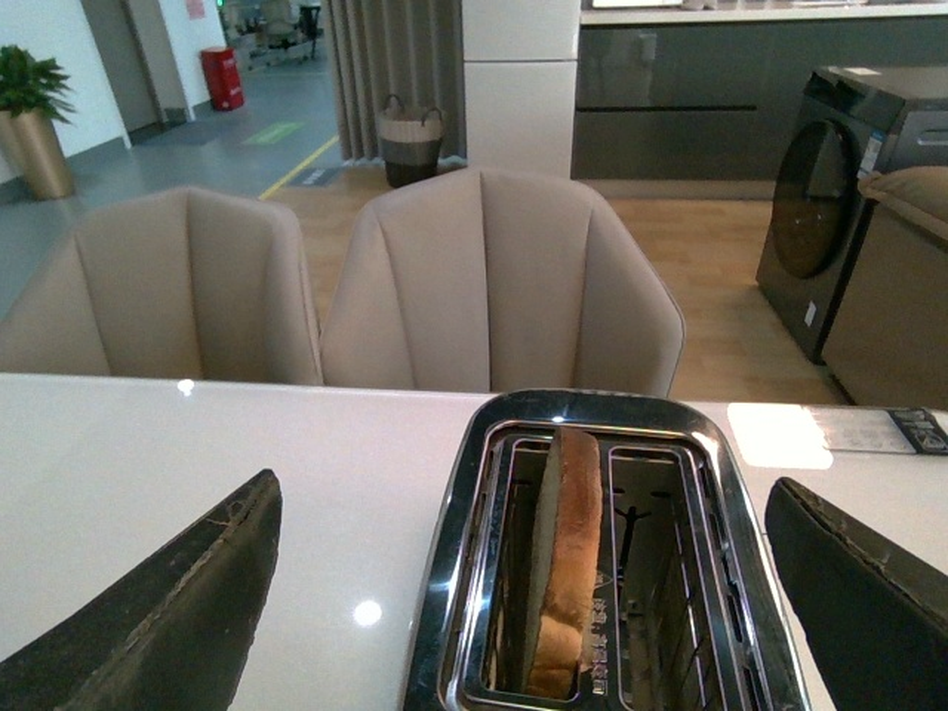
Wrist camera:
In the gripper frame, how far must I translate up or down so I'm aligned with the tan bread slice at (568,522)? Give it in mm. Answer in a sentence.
In gripper coordinates, the vertical correction needed to align with the tan bread slice at (568,522) is 102 mm down.
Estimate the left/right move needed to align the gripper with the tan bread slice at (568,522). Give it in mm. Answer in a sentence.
The arm's lateral step to align the jaws with the tan bread slice at (568,522) is 29 mm to the right.
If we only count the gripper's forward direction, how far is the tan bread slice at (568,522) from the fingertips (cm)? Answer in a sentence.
In the pointing direction, the distance still to close between the jaws and the tan bread slice at (568,522) is 9.5 cm.
